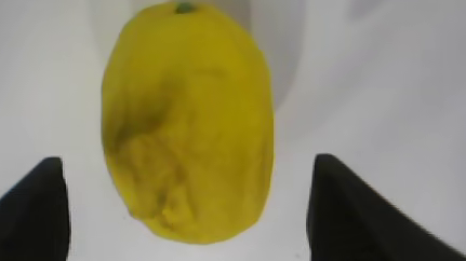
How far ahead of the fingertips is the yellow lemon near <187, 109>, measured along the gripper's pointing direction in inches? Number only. 0.4
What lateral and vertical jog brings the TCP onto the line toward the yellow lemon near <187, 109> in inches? right by 0.0; up by 0.6
